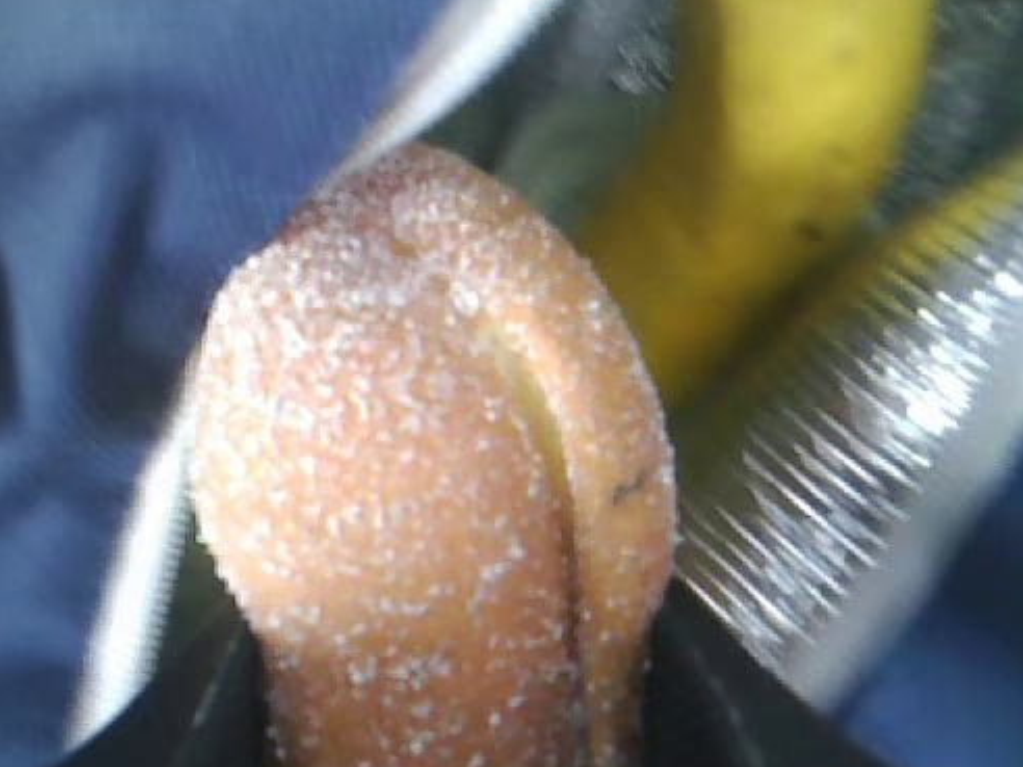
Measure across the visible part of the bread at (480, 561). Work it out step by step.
Physical size: about 4.7 cm
Edge pixels: (225, 584), (672, 544)
Apparent size = sqrt((672 - 225)^2 + (584 - 544)^2) = 449 px
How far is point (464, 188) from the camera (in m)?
0.115
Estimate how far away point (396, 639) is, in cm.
9.6
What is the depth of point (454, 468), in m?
0.096
